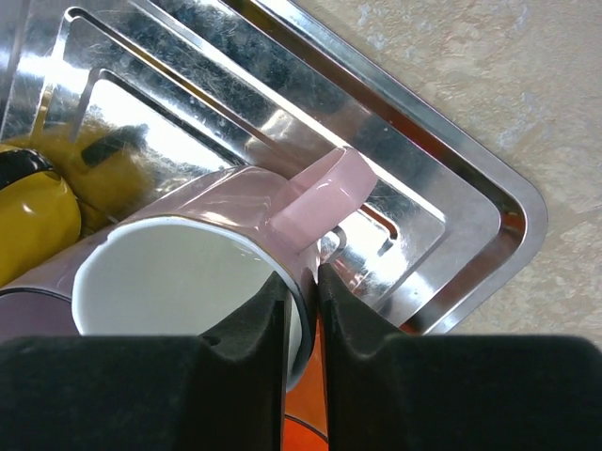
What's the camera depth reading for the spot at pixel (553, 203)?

20.3 cm.

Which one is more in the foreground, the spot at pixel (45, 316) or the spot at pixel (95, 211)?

The spot at pixel (45, 316).

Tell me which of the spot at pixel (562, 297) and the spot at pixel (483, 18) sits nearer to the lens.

The spot at pixel (483, 18).

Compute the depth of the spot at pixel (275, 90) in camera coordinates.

19.8 cm.

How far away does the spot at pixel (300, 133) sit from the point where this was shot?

20.6 cm.

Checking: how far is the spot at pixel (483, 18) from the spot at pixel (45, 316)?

26.1 cm.

